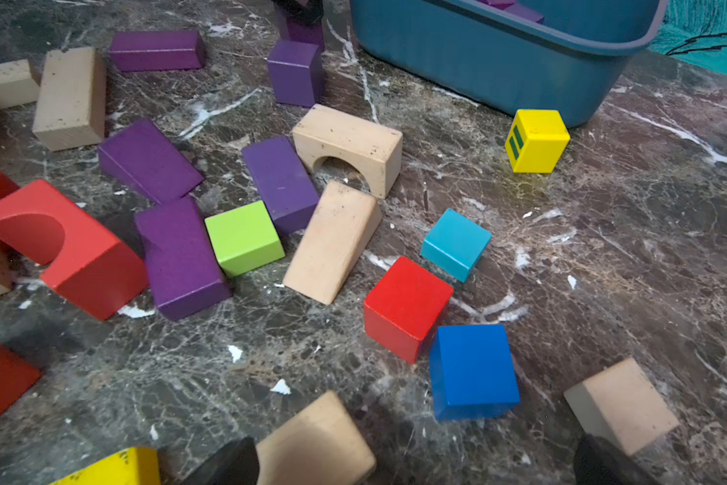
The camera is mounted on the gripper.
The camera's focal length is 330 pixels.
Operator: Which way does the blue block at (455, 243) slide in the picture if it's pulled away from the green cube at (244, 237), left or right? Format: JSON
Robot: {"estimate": "right"}
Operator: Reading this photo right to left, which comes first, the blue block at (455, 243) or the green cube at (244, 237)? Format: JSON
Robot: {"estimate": "the blue block"}
